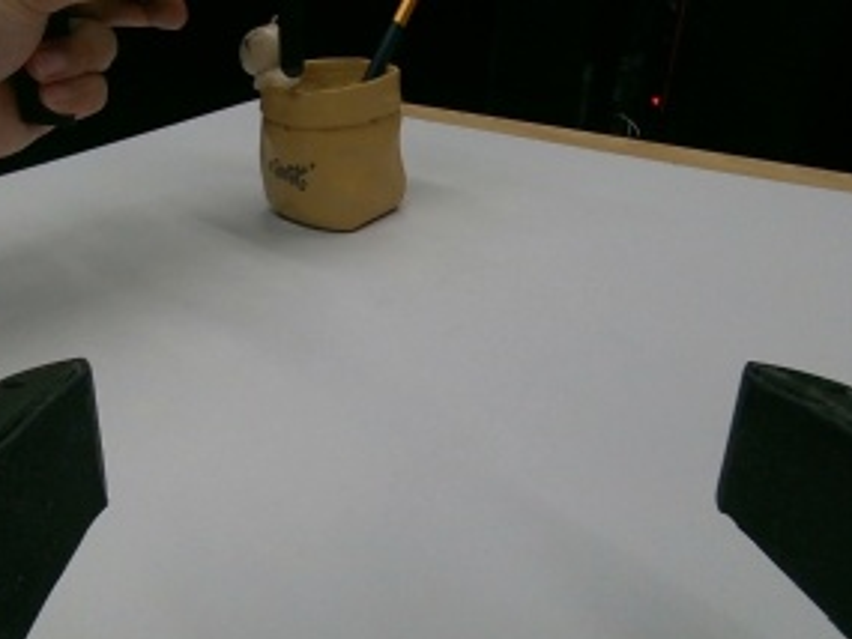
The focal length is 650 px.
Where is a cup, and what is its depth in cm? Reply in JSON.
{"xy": [333, 171], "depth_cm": 34.2}
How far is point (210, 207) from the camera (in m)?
0.41
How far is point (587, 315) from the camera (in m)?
0.27
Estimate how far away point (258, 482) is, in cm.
20.7
